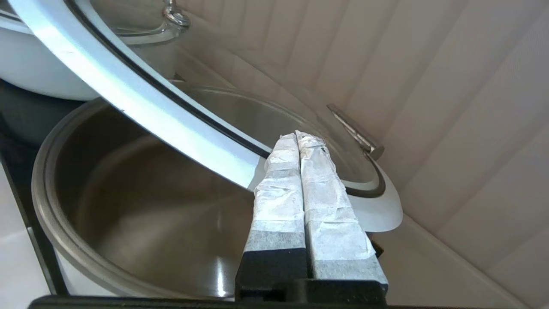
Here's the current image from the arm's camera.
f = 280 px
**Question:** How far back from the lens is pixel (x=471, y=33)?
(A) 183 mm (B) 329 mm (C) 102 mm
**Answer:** (B)

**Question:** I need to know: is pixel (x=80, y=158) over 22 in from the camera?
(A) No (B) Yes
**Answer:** (A)

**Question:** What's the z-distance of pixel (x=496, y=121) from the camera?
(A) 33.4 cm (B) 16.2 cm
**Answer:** (A)

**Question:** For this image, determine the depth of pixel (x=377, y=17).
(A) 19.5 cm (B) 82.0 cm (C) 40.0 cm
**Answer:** (C)

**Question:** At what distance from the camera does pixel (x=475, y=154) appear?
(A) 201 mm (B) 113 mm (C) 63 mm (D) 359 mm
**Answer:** (D)

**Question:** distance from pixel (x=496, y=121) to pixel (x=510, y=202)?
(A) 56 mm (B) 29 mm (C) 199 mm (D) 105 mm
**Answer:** (D)

